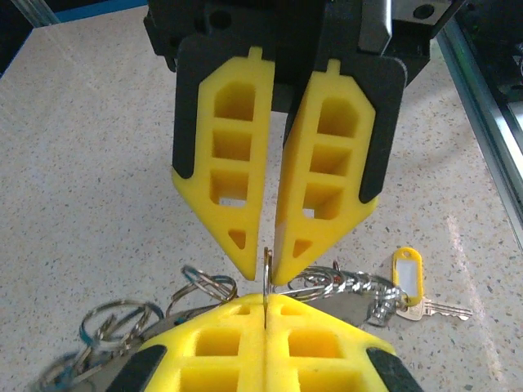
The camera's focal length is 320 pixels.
How big is the yellow key at (407, 265) along its longest side? Round it.
It's about 0.05 m long.
Depth reading at the yellow key at (407, 265)? Round it.
0.26 m, roughly.
